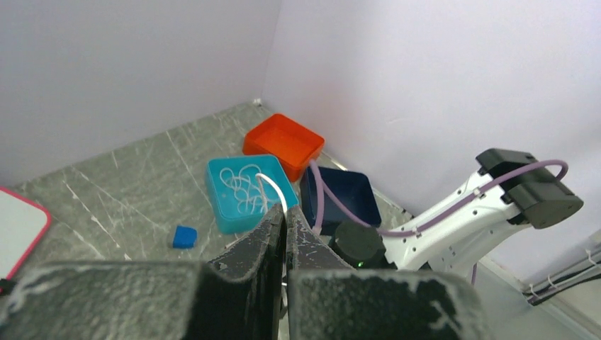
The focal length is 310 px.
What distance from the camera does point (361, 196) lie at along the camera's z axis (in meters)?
0.865

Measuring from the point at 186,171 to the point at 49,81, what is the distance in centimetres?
32.2

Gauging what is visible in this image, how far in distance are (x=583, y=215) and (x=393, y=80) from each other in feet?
1.722

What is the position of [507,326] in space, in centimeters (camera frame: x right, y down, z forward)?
(48.4, 36.1, 70.4)

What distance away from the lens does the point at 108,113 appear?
27.10 inches

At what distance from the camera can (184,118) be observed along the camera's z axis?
0.880 m

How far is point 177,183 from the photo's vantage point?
28.96 inches

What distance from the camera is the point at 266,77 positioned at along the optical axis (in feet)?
3.477

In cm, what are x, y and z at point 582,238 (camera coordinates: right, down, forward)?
(64.4, 15.1, 68.8)

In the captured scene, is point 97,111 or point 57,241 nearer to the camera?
point 57,241

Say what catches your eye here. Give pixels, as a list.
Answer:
- white cable (273, 186)

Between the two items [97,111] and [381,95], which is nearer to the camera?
[97,111]

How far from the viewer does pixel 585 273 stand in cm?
66.2

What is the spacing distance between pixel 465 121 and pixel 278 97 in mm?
592

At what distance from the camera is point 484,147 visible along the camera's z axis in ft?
2.407

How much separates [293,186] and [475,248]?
466 mm

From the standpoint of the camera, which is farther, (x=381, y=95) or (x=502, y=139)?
(x=381, y=95)

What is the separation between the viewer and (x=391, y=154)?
2.930 ft
